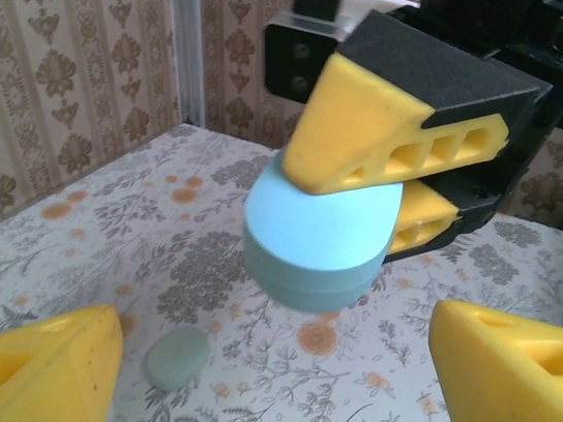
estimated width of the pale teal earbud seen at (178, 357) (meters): 0.063
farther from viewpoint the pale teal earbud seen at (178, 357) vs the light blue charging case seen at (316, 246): pale teal earbud
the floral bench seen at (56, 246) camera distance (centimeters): 51.1
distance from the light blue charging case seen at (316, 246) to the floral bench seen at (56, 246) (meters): 0.503
